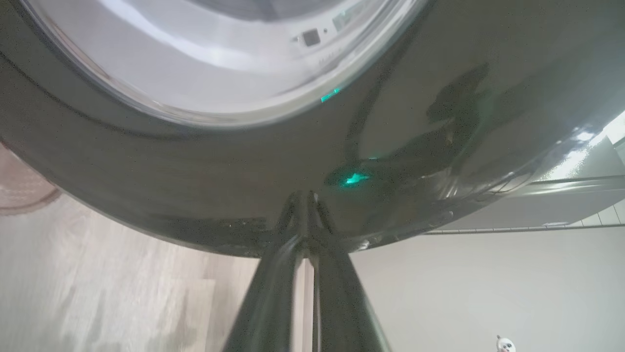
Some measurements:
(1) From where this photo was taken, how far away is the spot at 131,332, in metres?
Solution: 0.532 metres
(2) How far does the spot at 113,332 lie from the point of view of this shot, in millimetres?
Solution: 492 millimetres
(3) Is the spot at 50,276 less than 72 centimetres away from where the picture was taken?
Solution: yes
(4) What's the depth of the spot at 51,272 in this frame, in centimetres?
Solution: 40.1 centimetres
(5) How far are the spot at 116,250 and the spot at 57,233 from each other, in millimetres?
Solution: 124 millimetres
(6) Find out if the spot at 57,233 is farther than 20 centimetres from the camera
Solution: yes
